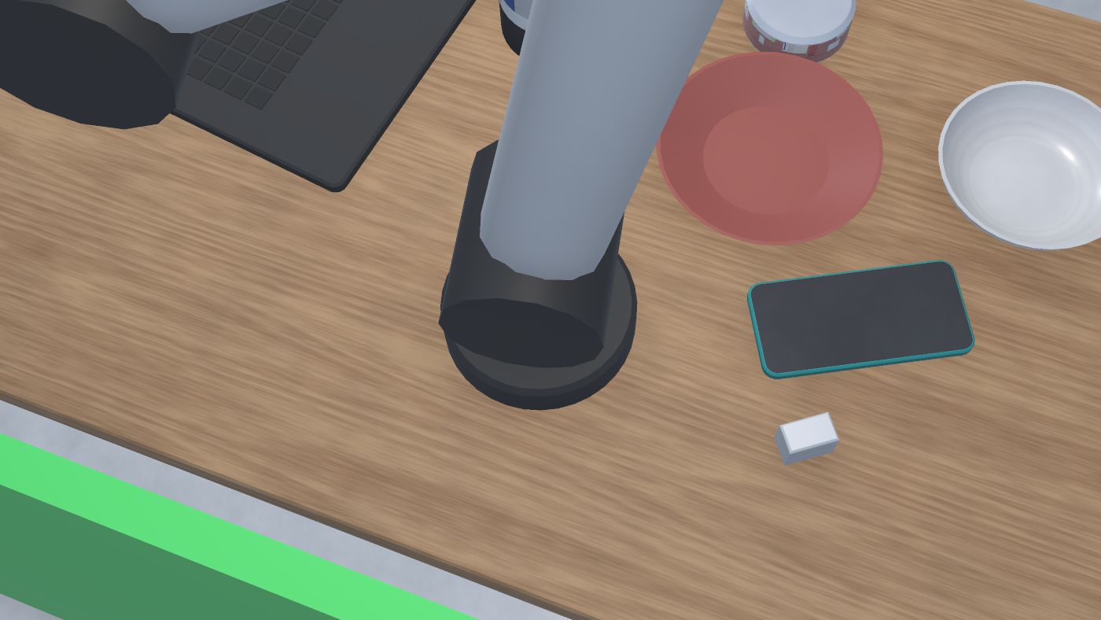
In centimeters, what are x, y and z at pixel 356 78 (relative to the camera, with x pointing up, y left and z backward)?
(18.1, 15.2, -100.3)

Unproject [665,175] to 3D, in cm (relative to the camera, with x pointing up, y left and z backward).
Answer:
(9.9, -8.5, -94.8)

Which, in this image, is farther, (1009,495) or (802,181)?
(802,181)

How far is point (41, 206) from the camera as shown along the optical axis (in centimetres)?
97.5

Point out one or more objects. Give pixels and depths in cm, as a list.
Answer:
- block [806, 438]: 85.7 cm
- plate [771, 149]: 97.9 cm

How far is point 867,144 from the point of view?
37.83 inches

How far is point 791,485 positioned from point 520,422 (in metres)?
0.191

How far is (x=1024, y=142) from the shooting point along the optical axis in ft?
3.204

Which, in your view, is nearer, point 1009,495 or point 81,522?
point 81,522

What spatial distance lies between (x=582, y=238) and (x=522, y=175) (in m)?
0.062

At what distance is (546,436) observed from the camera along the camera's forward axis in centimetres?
89.1

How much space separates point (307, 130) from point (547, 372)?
0.923 ft

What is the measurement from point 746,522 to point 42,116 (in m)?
0.625

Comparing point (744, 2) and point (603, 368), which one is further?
point (744, 2)

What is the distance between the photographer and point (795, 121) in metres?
0.988

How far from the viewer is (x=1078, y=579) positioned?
843 mm

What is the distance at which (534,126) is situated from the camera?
24.87 inches

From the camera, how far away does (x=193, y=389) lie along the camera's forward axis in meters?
0.911
